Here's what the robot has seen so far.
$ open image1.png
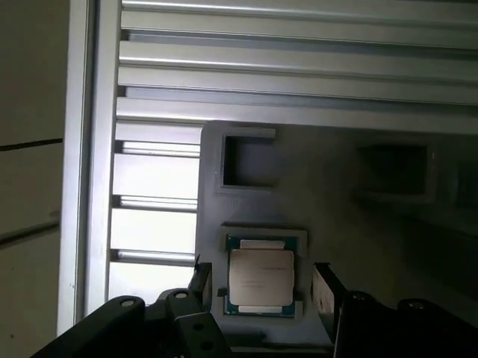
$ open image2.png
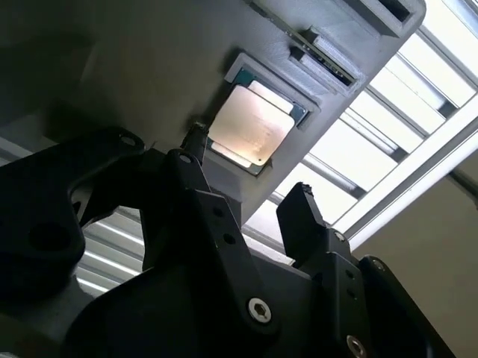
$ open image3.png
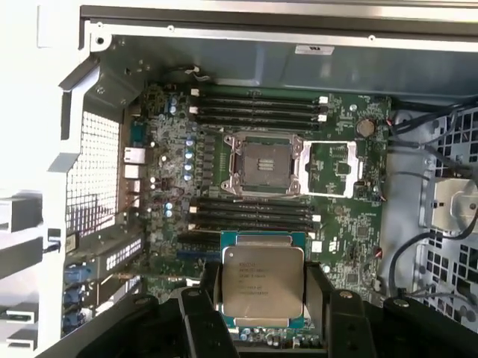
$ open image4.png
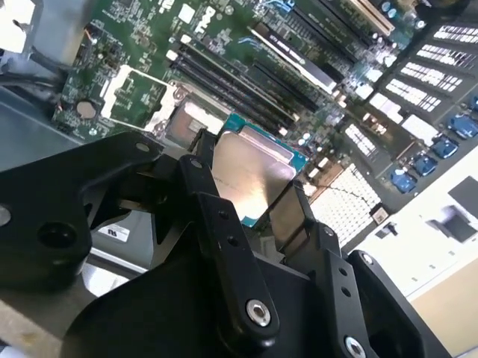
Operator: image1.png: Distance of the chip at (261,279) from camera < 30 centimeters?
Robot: Yes.
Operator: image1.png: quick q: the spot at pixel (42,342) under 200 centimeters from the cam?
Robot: Yes.
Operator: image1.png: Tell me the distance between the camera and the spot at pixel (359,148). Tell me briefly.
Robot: I'd say 20.5 centimeters.
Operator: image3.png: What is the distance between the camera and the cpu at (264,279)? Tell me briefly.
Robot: Approximately 15.7 centimeters.
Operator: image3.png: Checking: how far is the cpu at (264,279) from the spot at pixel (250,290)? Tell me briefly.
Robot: Estimated: 0.9 centimeters.
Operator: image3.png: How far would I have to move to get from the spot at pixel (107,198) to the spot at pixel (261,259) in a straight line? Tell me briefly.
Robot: It's about 20.8 centimeters.
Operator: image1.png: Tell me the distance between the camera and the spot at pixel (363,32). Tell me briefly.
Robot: Estimated at 20.7 centimeters.
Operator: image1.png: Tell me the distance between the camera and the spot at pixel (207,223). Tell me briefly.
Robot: The camera is 20.6 centimeters from the spot at pixel (207,223).
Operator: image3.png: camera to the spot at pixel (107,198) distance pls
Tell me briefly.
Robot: The camera is 30.1 centimeters from the spot at pixel (107,198).
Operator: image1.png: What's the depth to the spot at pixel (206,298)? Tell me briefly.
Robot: About 12.7 centimeters.
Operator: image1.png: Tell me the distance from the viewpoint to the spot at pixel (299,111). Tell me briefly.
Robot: It's about 20.8 centimeters away.
